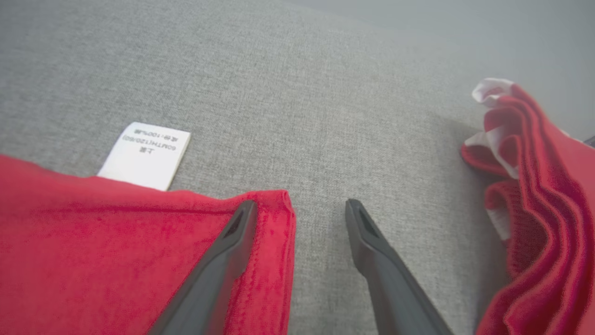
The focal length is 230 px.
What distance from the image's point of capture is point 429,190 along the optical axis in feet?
0.383

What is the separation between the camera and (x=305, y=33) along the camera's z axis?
167mm

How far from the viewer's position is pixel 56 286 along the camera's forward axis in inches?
2.78

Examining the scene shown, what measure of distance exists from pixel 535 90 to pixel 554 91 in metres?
0.039

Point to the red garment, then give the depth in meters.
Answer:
[93,241], 0.079 meters

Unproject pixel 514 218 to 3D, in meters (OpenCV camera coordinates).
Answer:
(0.093, 0.014, 0.096)

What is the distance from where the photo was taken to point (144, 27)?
0.447ft

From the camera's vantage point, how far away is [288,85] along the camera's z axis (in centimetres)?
13.4

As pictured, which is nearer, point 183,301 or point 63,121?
point 183,301

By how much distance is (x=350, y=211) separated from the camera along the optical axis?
0.095m

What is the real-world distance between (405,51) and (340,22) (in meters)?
0.059

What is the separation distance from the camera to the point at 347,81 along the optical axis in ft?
0.477

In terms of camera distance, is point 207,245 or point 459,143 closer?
point 207,245

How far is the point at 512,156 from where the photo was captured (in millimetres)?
97

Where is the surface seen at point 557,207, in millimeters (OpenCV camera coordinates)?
(91, 8, 76)

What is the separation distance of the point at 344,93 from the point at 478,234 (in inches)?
4.11

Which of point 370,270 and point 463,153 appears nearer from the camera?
point 370,270

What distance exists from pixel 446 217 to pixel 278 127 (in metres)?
0.094
